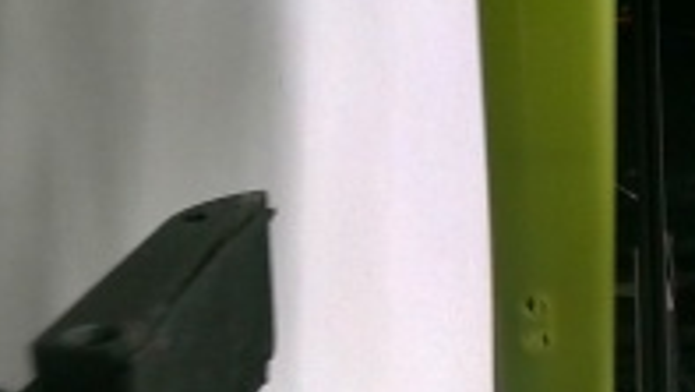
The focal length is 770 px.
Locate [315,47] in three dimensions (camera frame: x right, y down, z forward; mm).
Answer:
(-9, -46, 240)

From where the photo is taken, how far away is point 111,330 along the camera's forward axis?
0.215ft

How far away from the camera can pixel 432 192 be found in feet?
1.134

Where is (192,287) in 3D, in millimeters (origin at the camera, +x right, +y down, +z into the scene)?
(-14, 8, 73)

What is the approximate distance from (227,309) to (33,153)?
0.074 m

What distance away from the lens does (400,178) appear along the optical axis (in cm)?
30.7

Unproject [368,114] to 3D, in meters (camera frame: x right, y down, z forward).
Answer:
(0.009, -0.029, 0.278)

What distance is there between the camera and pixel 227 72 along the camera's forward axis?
19.6cm

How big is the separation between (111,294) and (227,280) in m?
0.013

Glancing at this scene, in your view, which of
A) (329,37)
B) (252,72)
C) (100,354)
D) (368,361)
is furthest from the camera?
(368,361)

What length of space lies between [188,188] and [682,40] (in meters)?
1.815

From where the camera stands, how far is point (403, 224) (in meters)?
0.309

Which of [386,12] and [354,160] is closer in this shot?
[354,160]

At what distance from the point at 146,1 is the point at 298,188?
0.076 meters

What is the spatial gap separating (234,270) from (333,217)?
0.544 ft

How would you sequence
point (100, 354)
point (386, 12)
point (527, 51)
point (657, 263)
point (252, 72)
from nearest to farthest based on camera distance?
point (100, 354), point (527, 51), point (252, 72), point (386, 12), point (657, 263)

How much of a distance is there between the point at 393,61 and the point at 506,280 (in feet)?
0.637

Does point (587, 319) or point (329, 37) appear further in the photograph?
point (329, 37)

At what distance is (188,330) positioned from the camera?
0.073 meters

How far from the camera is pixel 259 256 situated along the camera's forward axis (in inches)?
3.59

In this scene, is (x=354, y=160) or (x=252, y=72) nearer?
(x=252, y=72)

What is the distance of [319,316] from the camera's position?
0.239 metres

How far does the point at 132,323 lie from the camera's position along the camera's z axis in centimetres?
6.6
